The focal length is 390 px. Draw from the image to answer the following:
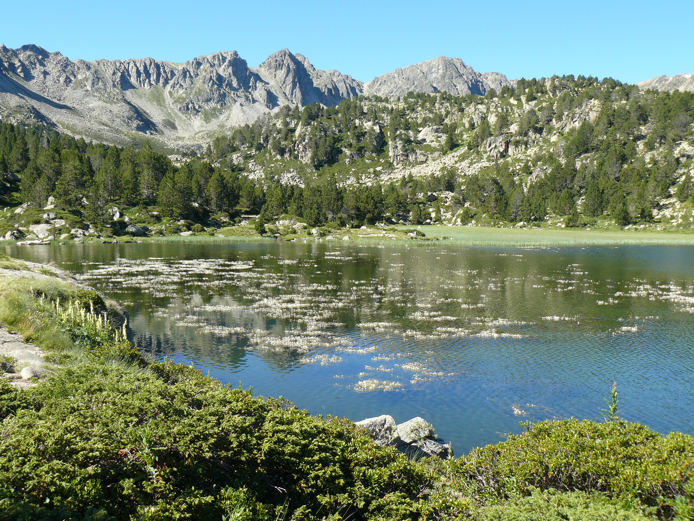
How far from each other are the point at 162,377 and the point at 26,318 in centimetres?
1243

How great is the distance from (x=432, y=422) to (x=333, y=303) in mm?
24543

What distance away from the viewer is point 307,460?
30.5 ft

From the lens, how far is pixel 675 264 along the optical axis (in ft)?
238

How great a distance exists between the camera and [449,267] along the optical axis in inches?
2699

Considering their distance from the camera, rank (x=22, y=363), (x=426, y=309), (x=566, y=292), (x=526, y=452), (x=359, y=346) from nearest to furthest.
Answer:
(x=526, y=452), (x=22, y=363), (x=359, y=346), (x=426, y=309), (x=566, y=292)

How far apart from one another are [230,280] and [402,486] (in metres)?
48.5

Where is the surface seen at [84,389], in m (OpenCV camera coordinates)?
(-7.14, 3.50, 10.56)

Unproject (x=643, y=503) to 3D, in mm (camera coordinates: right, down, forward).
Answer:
(6047, 4956, 7910)

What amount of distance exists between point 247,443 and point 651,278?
66712 millimetres

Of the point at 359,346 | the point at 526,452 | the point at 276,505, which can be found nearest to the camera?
the point at 276,505

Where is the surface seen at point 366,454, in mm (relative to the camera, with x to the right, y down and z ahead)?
(500, 5093, 10188)

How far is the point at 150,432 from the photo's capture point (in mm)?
8000

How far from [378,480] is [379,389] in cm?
1090

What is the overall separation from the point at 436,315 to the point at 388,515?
2820 centimetres

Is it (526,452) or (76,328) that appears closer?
(526,452)

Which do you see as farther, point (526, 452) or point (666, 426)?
point (666, 426)

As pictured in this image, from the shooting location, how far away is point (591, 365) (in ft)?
77.3

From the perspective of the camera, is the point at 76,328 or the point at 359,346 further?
the point at 359,346

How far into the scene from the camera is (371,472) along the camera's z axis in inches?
370

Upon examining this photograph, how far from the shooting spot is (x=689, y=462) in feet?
26.8

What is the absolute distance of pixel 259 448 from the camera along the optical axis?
29.6 ft

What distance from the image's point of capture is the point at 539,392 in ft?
65.5
